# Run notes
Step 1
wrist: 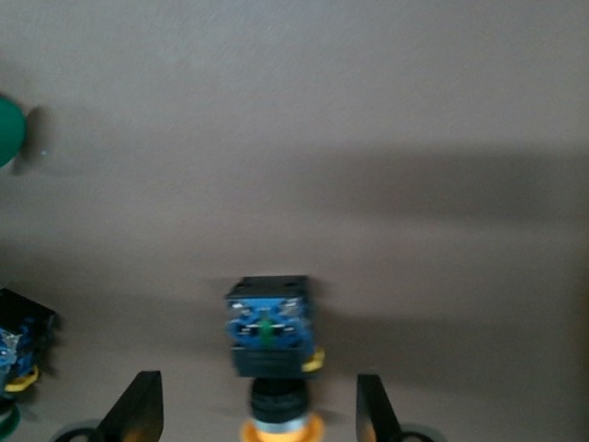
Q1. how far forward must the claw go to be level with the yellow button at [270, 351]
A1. 33 millimetres

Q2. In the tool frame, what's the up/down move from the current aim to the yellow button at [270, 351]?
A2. 3 millimetres up

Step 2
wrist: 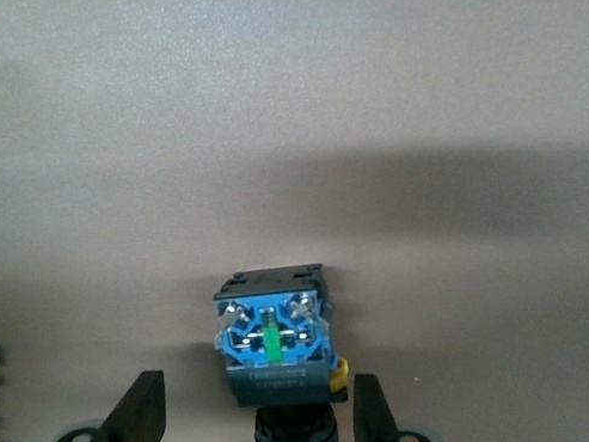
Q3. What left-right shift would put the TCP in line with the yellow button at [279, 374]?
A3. 7 millimetres right

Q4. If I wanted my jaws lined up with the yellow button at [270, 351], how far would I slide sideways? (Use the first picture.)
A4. 2 millimetres right

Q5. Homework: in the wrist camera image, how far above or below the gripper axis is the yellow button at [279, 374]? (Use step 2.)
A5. 17 millimetres up

